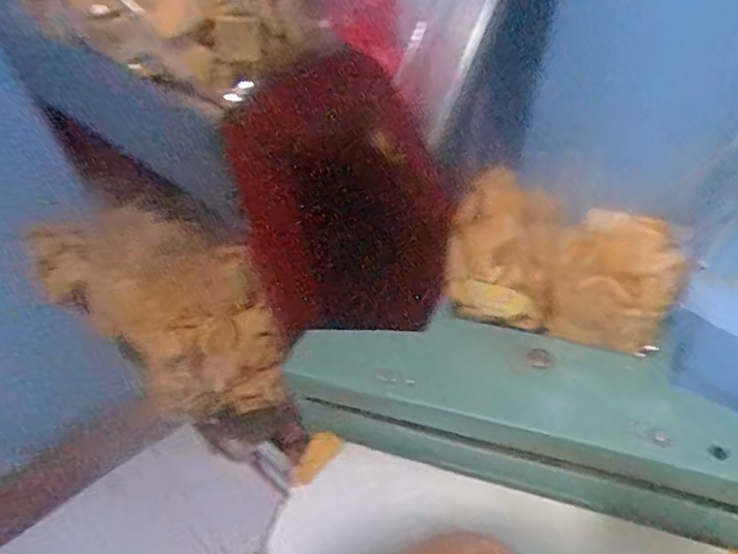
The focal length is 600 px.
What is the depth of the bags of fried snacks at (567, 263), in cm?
53.6
